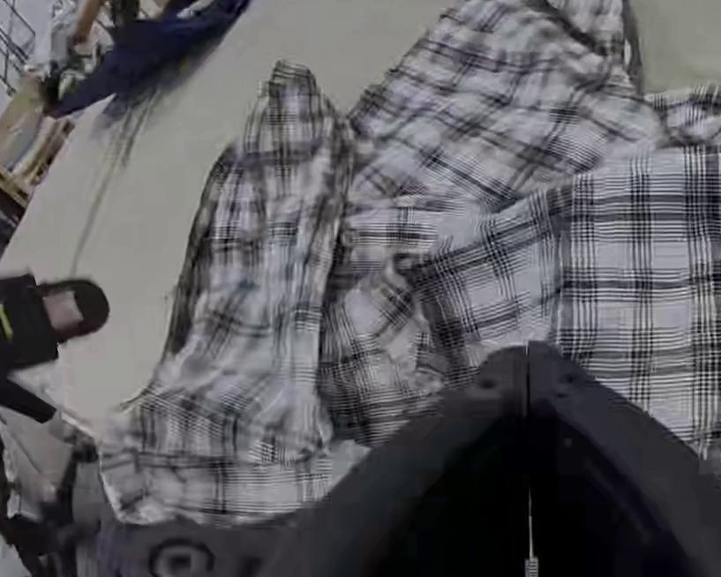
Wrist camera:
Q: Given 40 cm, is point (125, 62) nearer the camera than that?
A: no
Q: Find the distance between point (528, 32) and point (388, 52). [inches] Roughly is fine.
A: approx. 8 in
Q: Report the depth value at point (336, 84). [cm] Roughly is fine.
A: approx. 56 cm
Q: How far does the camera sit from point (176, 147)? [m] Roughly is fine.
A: approx. 0.78 m
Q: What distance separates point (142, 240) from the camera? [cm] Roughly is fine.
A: approx. 68 cm
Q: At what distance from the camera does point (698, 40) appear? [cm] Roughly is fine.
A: approx. 28 cm
